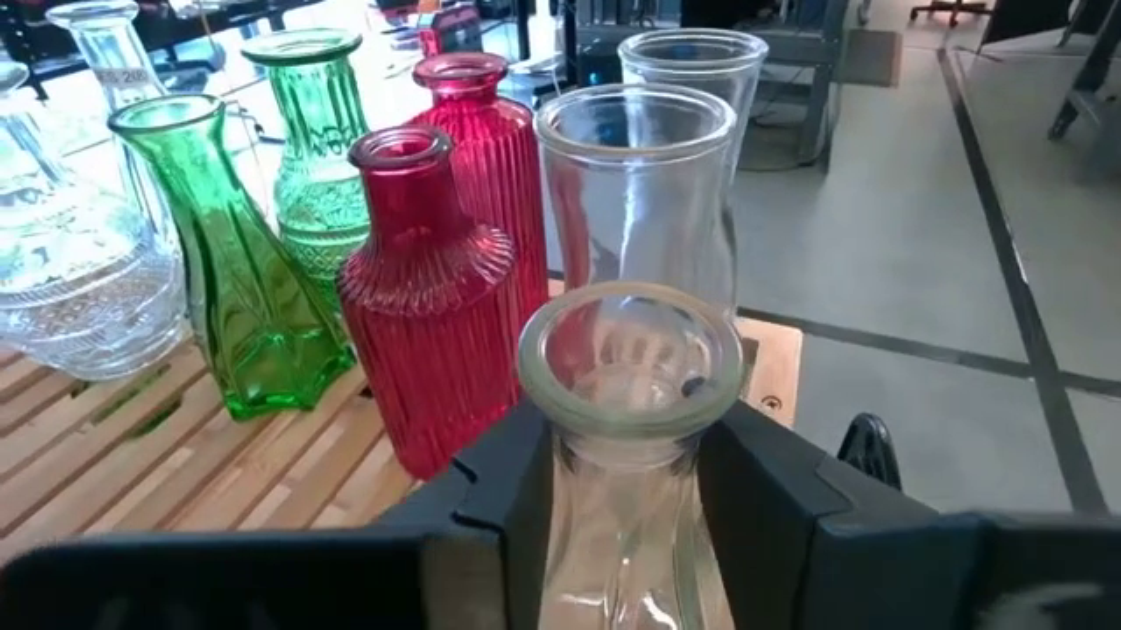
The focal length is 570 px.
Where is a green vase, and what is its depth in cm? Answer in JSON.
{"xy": [270, 338], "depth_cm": 24.0}
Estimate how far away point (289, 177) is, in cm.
25.8
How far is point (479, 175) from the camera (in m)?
0.205
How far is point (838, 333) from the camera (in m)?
1.864
